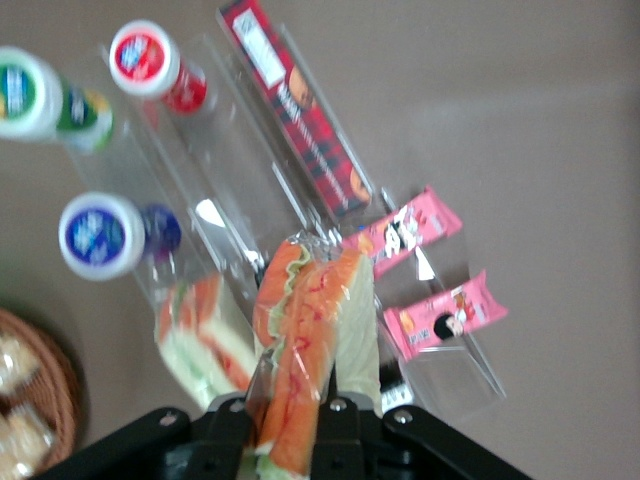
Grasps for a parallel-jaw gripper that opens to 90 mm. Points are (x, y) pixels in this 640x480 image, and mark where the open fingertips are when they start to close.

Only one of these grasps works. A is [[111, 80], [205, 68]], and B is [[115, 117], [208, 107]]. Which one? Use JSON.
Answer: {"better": "A", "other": "slips"}

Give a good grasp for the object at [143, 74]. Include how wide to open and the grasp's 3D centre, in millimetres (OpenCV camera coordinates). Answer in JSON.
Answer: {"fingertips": [[132, 108], [183, 36]], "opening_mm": 79, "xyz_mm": [-152, -153, 348]}

